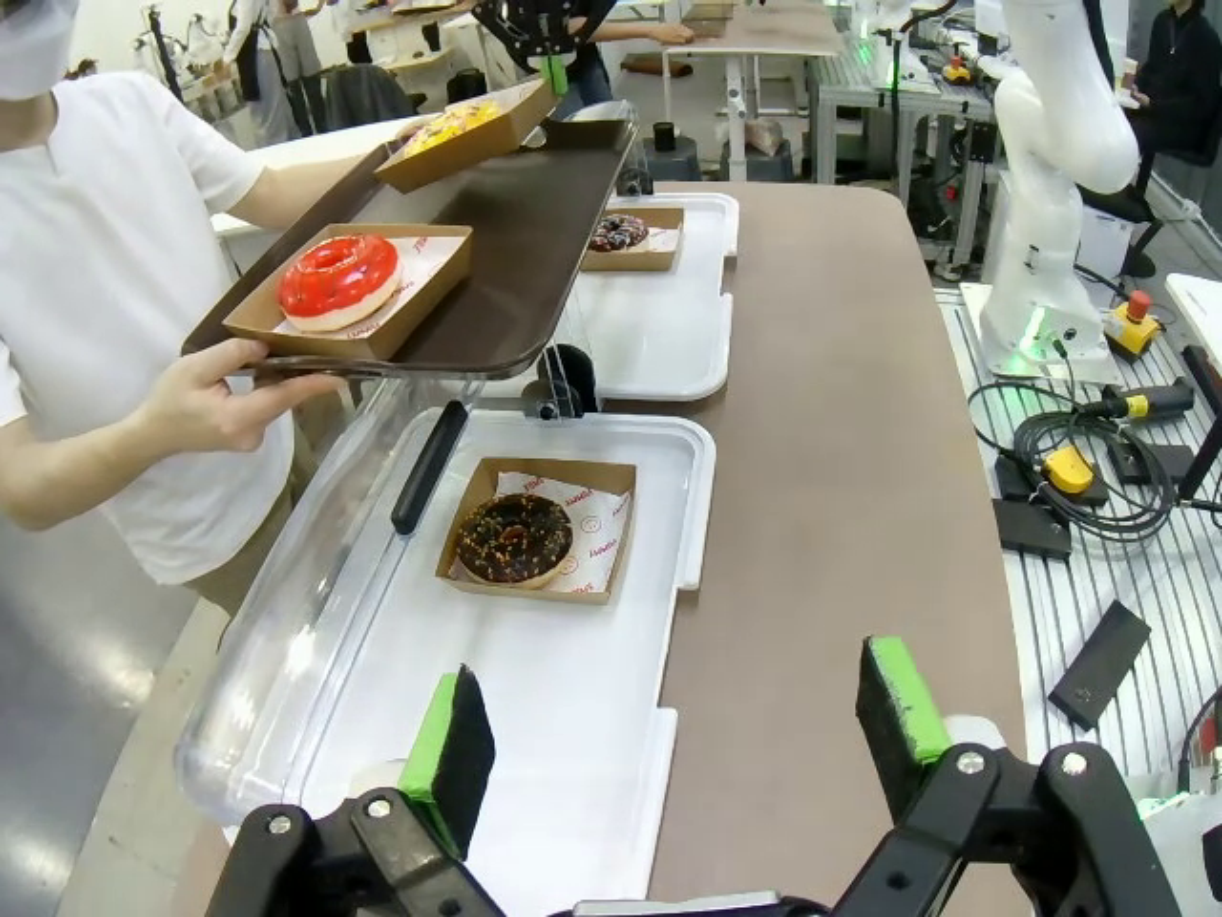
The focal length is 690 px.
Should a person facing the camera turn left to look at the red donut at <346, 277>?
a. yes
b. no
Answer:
b
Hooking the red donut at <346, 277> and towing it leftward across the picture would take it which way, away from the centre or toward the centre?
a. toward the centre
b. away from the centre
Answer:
b
